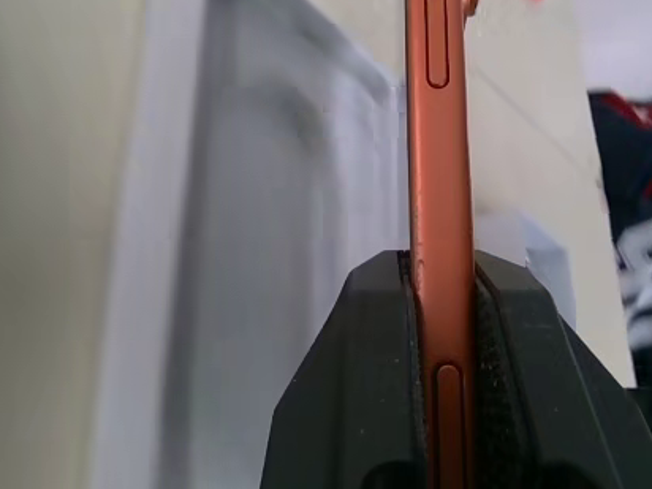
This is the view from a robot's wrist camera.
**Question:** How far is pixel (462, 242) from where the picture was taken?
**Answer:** 7.9cm

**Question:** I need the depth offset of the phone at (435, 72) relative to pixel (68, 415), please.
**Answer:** -5.6cm

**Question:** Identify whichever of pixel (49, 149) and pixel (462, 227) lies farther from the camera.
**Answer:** Pixel (49, 149)

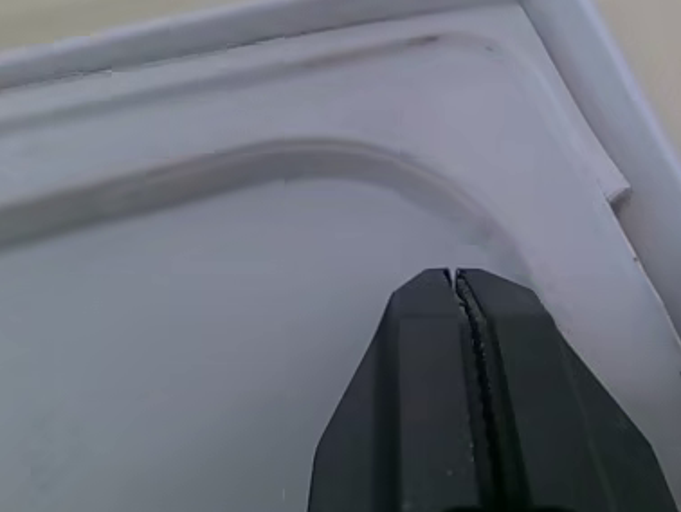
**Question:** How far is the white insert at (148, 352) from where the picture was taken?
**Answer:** 9.7cm

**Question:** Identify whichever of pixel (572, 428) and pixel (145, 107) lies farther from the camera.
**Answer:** Pixel (145, 107)

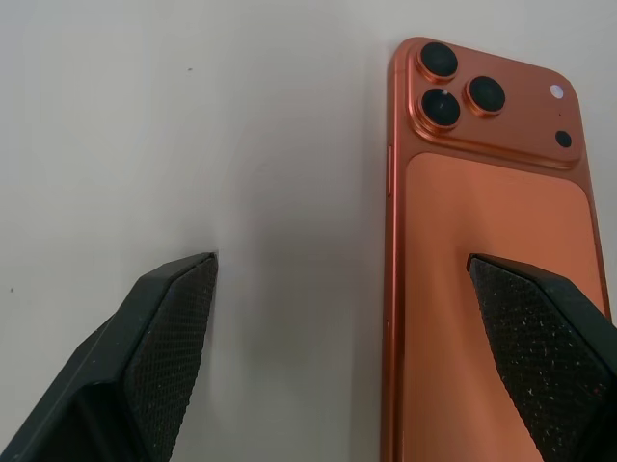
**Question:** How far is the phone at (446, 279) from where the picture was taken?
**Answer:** 10.4cm

